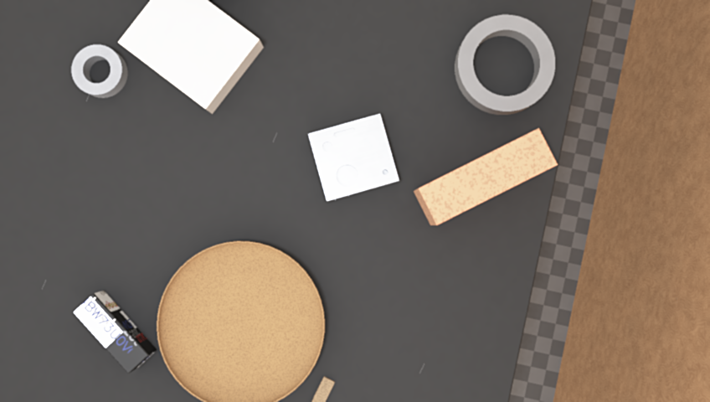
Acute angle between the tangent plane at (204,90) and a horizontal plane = 0°
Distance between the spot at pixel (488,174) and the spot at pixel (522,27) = 0.180 m
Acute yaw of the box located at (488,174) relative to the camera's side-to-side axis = 27°
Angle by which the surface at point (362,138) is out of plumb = 90°
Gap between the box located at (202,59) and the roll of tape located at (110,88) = 0.011 m
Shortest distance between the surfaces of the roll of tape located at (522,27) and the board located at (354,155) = 0.099 m
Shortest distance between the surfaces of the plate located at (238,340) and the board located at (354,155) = 0.075 m
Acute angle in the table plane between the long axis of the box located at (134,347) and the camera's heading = 41°
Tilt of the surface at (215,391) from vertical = 64°
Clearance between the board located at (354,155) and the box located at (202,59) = 0.105 m
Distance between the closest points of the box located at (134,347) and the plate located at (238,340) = 0.010 m
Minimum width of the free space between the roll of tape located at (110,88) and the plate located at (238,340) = 0.211 m
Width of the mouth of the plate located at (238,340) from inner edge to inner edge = 0.185 m
